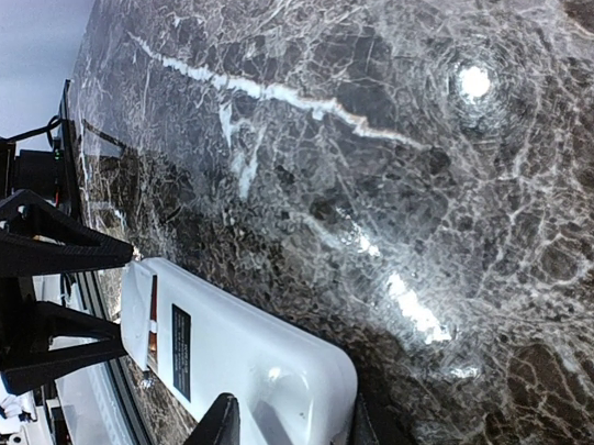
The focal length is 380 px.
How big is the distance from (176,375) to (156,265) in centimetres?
4.8

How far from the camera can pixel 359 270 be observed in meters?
0.099

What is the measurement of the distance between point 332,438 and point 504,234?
0.064m

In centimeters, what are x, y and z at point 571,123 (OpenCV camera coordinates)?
(5.5, -2.0, 6.0)

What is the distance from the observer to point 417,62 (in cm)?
8.6

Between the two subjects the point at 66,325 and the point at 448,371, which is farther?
the point at 66,325

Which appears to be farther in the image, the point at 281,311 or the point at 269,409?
the point at 281,311

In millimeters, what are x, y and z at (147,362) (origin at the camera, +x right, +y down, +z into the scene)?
(-71, 66, 161)

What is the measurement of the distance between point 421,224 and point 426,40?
0.153ft

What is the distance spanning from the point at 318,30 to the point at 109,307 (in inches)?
10.17

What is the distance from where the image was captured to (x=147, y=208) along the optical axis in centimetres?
20.5

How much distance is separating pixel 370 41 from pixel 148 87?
0.168m

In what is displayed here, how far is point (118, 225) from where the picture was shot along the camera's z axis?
250 millimetres

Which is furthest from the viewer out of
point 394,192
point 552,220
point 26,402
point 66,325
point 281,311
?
point 26,402

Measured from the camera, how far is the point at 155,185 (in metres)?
0.198

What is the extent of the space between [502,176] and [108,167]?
11.07 inches

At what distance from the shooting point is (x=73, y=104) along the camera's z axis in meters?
0.438

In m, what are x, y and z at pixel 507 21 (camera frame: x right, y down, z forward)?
(0.048, -0.045, 0.068)

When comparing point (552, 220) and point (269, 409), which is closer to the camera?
point (552, 220)

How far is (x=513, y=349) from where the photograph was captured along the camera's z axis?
6.8 centimetres

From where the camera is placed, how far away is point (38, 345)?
0.167 metres

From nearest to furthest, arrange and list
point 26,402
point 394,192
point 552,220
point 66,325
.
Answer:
point 552,220 < point 394,192 < point 66,325 < point 26,402

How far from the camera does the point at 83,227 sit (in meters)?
0.168
